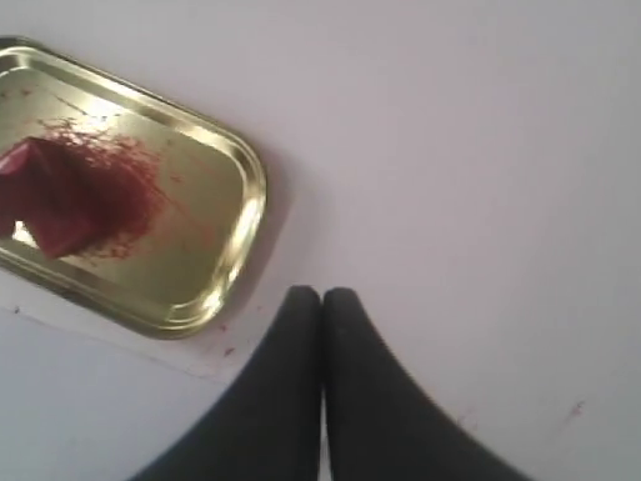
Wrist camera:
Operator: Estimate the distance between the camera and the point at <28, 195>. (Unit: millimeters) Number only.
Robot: 223
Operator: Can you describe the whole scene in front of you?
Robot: A shiny gold-coloured metal tray sits on a pale, whitish surface, partly cut off at the left of the view. On it is a dark red object surrounded by a smeared or powdery red patch. My dark gripper fingers show at the bottom, and the pale surface to the right is mostly empty.
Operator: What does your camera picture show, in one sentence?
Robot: It shows a gold-coloured tray holding a dark red object and a red smear, on a pale surface with my dark gripper in the foreground.
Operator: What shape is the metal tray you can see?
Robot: Rectangular with rounded corners
